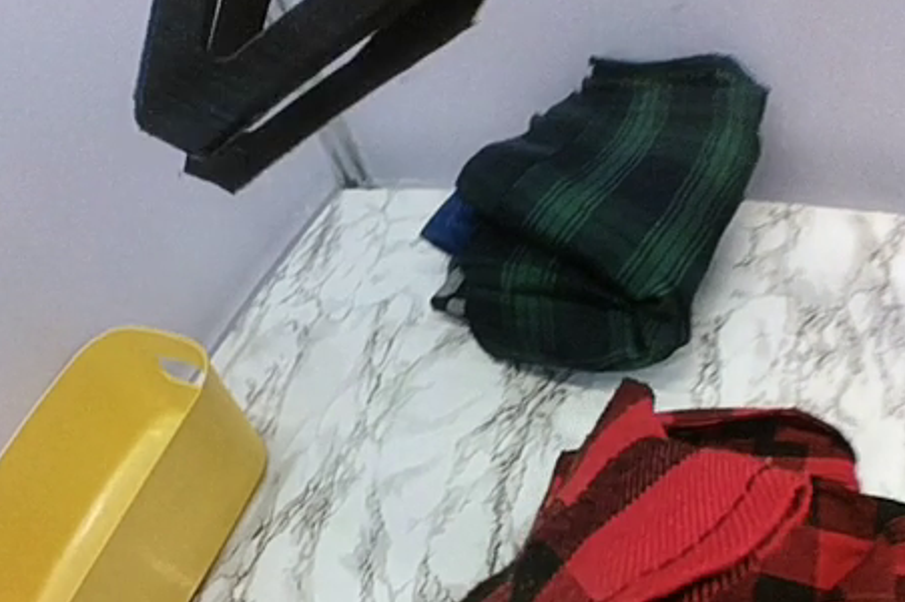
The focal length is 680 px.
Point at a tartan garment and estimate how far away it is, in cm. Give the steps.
Pixel: (613, 217)
Opposite edges: (474, 154), (716, 248)
Apparent size = sqrt((716 - 474)^2 + (248 - 154)^2) = 260 px
True size ≈ 20.2 cm
Distance from the camera = focal length * true size / apparent size = 680 * 20.2 / 260 = 52.8 cm
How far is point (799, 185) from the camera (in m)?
0.612
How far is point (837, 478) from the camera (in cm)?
38.8
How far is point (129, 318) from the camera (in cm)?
60.6
